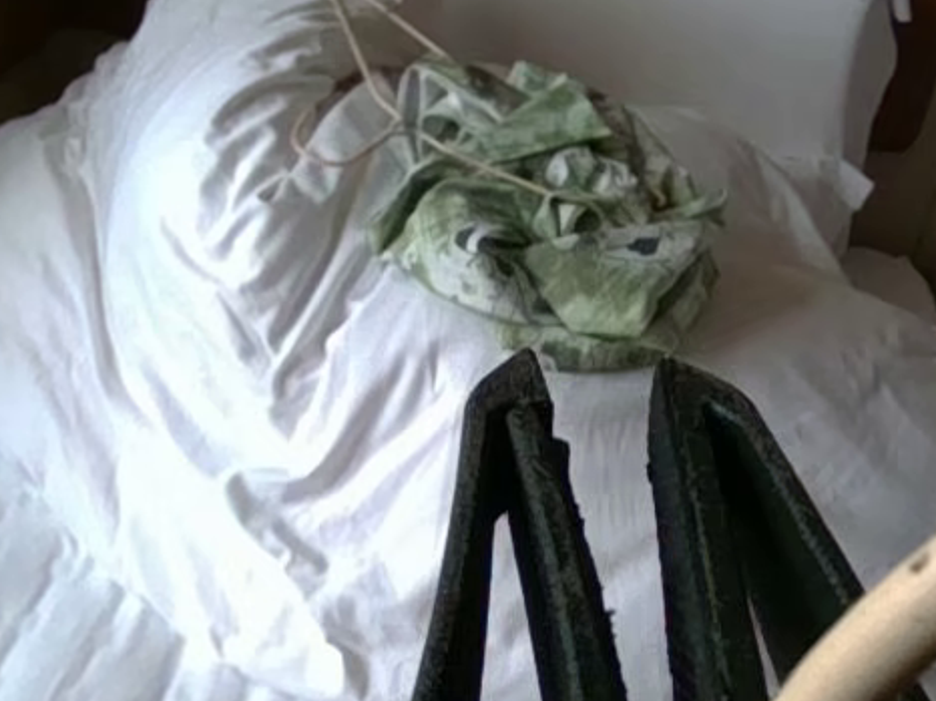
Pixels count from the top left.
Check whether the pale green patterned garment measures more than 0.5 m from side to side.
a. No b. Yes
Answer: a. No
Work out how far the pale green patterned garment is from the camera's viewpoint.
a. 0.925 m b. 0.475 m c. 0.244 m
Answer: a. 0.925 m
